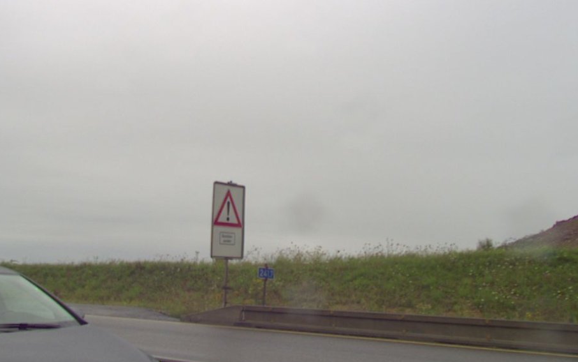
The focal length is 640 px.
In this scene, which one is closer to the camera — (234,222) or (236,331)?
(236,331)

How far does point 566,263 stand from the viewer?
19669 mm

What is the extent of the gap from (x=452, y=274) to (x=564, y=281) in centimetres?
331

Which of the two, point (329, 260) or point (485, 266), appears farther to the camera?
point (329, 260)

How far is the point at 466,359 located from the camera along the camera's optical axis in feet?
33.4

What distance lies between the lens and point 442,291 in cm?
2013

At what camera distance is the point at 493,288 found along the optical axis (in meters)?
19.2

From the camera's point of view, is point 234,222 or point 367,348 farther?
point 234,222

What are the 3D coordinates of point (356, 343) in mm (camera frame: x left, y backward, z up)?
(-1225, -11975, -2928)

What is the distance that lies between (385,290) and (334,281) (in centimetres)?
246

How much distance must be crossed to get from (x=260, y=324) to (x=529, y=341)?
5420 mm

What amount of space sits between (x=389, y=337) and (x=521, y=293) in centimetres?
760

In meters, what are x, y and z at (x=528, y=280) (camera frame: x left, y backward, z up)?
(-6.60, -19.11, -2.76)

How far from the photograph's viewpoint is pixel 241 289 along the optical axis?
971 inches

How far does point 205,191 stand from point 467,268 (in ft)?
29.8

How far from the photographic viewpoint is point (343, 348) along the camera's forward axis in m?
11.0

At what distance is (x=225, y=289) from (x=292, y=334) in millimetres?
12063

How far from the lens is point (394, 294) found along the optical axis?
20631 millimetres

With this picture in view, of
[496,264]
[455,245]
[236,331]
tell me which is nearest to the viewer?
[236,331]

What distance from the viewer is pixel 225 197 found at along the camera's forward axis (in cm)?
1721

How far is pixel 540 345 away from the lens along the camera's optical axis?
36.7 feet

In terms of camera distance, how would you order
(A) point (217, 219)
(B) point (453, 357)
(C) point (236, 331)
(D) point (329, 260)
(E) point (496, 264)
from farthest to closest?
(D) point (329, 260)
(E) point (496, 264)
(A) point (217, 219)
(C) point (236, 331)
(B) point (453, 357)

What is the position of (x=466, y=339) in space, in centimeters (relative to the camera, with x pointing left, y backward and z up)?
(-309, -1174, -274)
